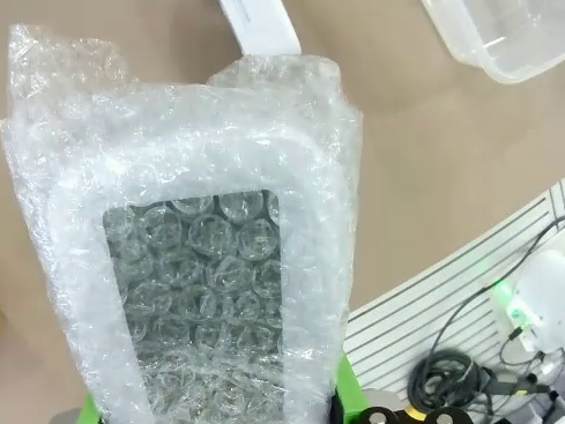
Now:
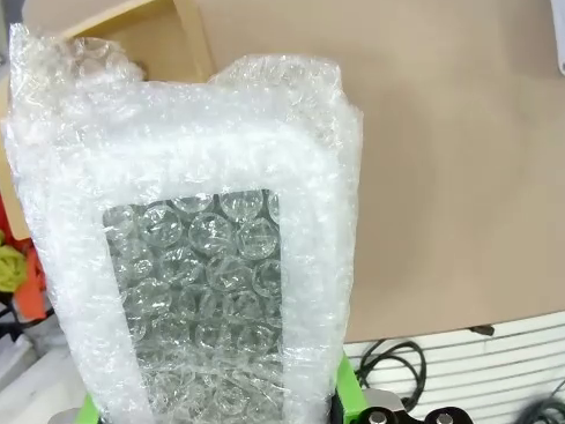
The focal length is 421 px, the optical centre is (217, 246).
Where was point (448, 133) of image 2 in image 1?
hidden
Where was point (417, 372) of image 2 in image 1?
hidden
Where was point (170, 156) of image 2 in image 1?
moved
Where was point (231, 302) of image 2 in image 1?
moved
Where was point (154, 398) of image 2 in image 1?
moved
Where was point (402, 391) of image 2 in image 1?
hidden
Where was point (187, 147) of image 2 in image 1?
moved
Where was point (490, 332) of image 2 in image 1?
hidden
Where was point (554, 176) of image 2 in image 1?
hidden
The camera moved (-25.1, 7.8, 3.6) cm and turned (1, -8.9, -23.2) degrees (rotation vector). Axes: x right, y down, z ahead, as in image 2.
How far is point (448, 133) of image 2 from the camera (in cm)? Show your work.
Same point in image 1: hidden, so can't triangulate
Estimated depth ≈ 42.2 cm
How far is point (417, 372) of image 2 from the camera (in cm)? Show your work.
Same point in image 1: hidden, so can't triangulate
Estimated depth ≈ 65.5 cm
